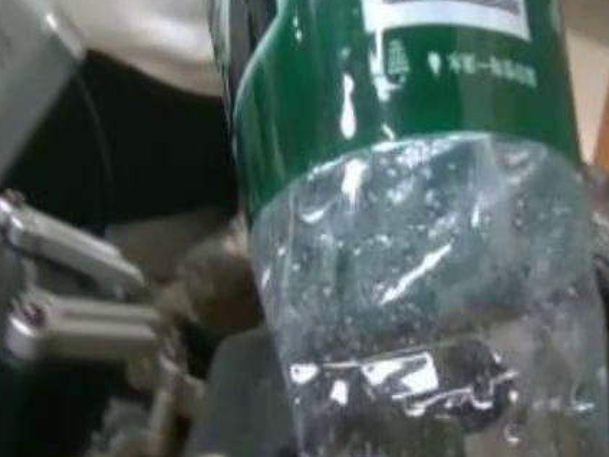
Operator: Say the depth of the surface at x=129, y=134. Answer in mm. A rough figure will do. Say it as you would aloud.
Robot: six hundred seven millimetres
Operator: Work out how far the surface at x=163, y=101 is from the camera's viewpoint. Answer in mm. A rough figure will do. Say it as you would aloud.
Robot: six hundred thirteen millimetres
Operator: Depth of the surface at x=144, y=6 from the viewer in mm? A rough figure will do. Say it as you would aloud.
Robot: five hundred fifty-seven millimetres
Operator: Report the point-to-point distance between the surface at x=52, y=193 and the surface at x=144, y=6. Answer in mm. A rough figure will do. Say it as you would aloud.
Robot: one hundred thirty-seven millimetres
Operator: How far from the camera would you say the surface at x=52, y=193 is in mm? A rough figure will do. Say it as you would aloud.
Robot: five hundred eighty-eight millimetres
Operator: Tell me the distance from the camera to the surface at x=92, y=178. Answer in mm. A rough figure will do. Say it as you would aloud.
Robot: six hundred two millimetres
